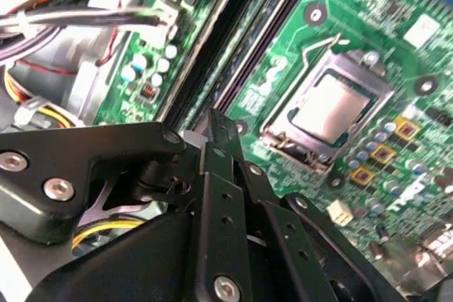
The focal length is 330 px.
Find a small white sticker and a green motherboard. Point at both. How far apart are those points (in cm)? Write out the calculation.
Small white sticker: pixel (425, 27), depth ≈ 16.6 cm
Green motherboard: pixel (344, 109), depth ≈ 18.5 cm
Gap in the image plane ≈ 5.1 cm
Depth gap = 18.5 - 16.6 = 1.9 cm
Distance = sqrt(gap in the image plane^2 + depth gap^2) = sqrt(5.1^2 + 1.9^2) = 5.4 cm
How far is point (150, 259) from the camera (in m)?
0.072
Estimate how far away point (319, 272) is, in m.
0.083
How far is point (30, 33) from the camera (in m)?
0.133
